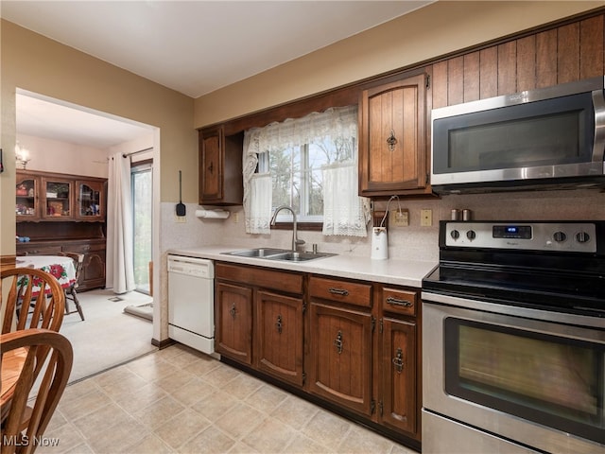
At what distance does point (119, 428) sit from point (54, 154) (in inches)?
181

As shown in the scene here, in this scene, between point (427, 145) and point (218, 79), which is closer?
point (427, 145)

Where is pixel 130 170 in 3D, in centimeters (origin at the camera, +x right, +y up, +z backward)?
(-276, 90, -459)

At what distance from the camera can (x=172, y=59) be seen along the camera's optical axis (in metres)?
2.24

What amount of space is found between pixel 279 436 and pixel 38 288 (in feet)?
9.56

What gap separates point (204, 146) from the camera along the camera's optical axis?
2920 mm

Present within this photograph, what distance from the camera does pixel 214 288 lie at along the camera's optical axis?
230 centimetres

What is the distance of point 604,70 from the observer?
1.27 metres

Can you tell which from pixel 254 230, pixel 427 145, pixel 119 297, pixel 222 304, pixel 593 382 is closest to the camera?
pixel 593 382

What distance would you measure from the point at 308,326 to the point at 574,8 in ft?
6.85

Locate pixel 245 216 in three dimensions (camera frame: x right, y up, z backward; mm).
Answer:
(-589, 112, -2943)

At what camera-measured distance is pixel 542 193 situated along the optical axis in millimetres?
1602

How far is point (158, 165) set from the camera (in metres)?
2.63

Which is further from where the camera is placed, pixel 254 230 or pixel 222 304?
pixel 254 230

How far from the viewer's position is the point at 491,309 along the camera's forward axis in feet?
3.93

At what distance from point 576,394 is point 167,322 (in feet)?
9.19

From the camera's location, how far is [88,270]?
15.0ft

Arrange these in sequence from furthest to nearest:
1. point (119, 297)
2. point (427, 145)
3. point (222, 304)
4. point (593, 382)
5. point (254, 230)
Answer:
point (119, 297) > point (254, 230) > point (222, 304) > point (427, 145) > point (593, 382)

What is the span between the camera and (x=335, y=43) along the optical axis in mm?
2016

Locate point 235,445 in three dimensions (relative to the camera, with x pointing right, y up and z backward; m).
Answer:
(-0.35, -1.15, -1.50)

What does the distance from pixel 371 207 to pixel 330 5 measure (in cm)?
130

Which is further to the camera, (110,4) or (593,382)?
(110,4)

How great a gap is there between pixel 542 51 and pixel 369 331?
1648 millimetres
